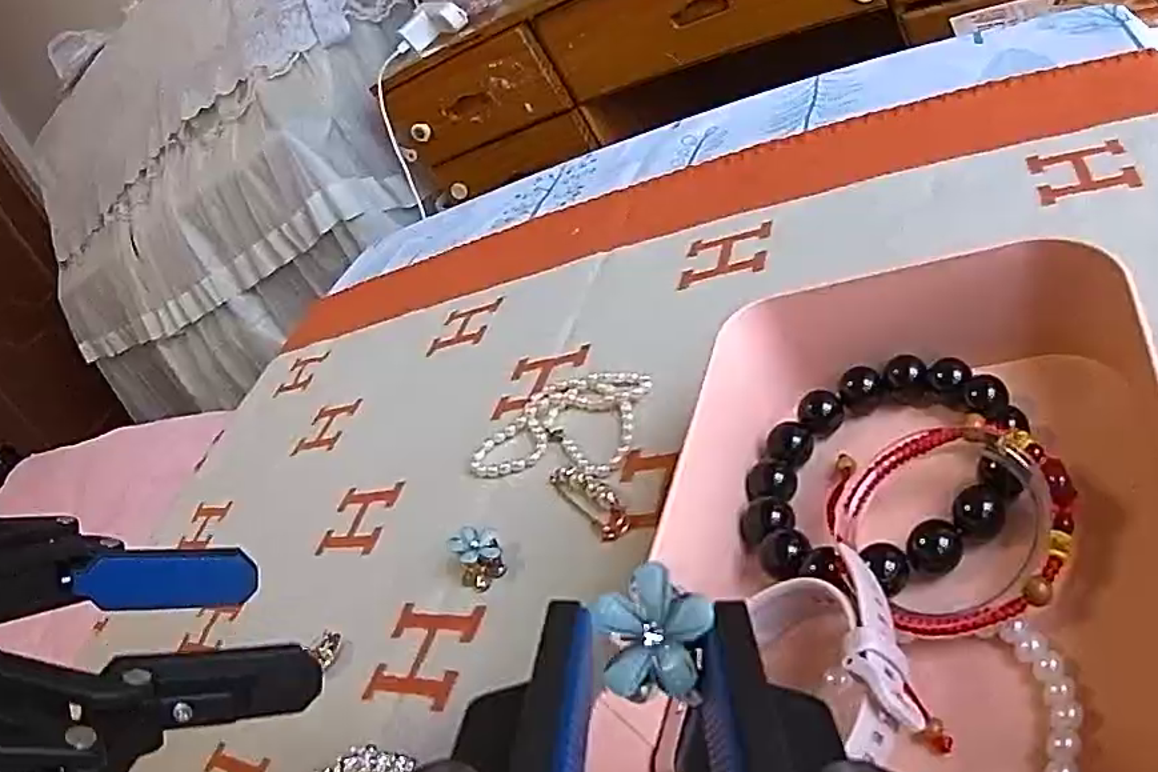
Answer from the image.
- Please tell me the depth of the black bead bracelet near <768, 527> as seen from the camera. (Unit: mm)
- 234 mm
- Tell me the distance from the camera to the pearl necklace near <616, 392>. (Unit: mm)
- 346 mm
